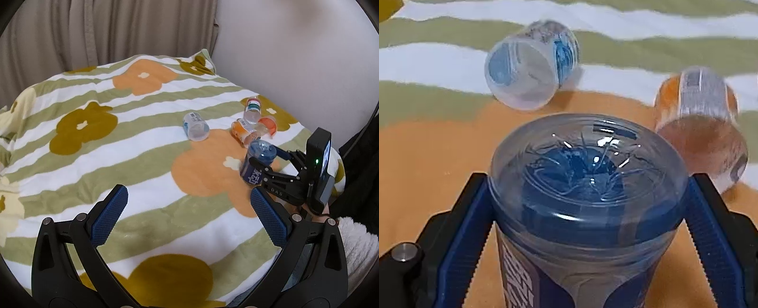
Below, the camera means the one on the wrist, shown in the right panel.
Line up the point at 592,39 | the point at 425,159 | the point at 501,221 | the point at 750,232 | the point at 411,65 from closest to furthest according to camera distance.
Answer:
the point at 750,232 < the point at 501,221 < the point at 425,159 < the point at 411,65 < the point at 592,39

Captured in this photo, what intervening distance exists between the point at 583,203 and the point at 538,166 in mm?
22

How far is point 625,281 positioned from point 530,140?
56 millimetres

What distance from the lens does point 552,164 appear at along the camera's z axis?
114mm

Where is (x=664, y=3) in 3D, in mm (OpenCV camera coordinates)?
(125, -193, 426)

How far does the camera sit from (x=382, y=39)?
0.342 meters

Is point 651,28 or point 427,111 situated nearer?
point 427,111

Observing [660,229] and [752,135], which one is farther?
[752,135]

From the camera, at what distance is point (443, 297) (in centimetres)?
7.2

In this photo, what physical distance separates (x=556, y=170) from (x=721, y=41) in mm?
334

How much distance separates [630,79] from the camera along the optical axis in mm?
305

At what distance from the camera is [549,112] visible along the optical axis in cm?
26.7

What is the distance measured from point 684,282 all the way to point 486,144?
0.152m

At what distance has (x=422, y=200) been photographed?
0.666ft

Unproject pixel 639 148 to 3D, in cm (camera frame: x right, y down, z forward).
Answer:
(2.4, -0.1, 12.0)

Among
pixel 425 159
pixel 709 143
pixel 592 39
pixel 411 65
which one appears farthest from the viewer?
pixel 592 39

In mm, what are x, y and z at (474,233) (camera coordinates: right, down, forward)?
(-26, 23, 97)

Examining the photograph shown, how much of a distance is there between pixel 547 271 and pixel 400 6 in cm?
43.6

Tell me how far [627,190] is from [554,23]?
224 millimetres

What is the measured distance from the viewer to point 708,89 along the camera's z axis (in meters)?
0.198

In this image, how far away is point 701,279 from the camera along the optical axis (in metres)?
0.168

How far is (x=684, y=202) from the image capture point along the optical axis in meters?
0.105

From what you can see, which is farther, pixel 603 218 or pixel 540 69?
pixel 540 69
